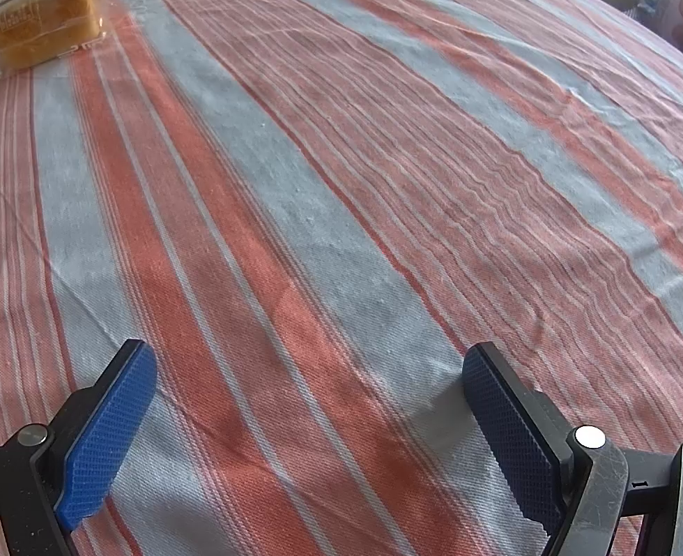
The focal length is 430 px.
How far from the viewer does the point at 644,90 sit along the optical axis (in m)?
0.211

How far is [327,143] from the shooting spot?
161mm

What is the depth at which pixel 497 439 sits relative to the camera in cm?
9.0

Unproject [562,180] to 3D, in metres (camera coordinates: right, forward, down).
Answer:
(0.092, 0.158, -0.037)

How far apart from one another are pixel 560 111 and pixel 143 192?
0.644ft

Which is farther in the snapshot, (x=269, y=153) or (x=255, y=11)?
(x=255, y=11)

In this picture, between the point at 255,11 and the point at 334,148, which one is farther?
the point at 255,11

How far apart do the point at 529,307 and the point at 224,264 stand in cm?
9.6

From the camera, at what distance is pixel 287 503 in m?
0.093

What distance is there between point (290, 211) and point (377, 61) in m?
0.109

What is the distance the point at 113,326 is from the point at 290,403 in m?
0.057

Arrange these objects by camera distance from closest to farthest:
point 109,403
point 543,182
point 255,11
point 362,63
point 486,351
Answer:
point 109,403 → point 486,351 → point 543,182 → point 362,63 → point 255,11

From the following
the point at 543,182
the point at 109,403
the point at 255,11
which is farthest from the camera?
the point at 255,11

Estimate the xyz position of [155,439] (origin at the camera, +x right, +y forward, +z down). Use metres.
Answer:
(-0.047, 0.098, 0.043)

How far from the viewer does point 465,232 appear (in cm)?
14.0

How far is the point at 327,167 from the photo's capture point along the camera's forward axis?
15.4 cm

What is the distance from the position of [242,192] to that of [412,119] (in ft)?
0.261

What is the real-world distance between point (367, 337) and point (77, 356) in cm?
8.5

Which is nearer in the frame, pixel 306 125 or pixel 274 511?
pixel 274 511

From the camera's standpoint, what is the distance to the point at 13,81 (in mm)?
189

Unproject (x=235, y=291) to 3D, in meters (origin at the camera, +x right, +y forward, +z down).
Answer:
(-0.031, 0.124, 0.004)

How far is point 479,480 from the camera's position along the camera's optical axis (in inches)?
3.84

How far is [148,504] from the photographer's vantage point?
3.50 inches
